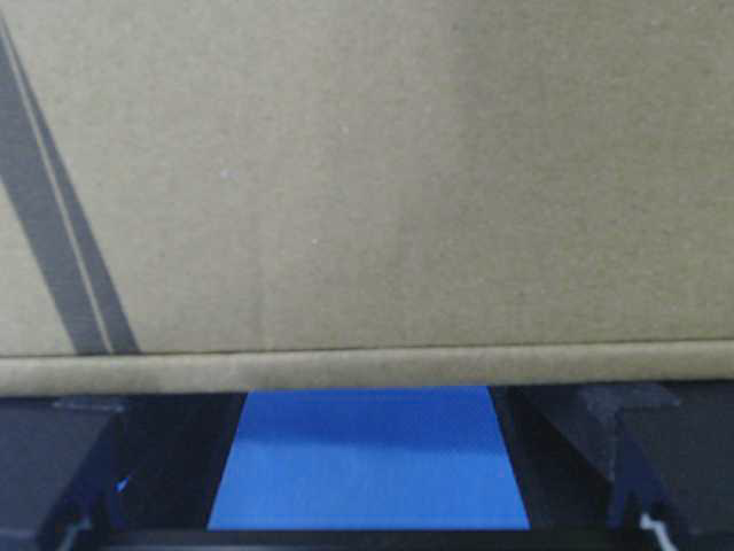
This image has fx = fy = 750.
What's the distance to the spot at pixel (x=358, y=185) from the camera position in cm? 8.4 cm.
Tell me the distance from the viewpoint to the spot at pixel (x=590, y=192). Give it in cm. 8.5 cm.
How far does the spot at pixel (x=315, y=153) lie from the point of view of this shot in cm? 8.3 cm.
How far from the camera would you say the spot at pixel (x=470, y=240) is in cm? 8.7 cm.
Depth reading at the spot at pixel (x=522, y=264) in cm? 8.9 cm.
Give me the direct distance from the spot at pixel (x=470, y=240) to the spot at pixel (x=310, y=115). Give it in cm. 2.3 cm.
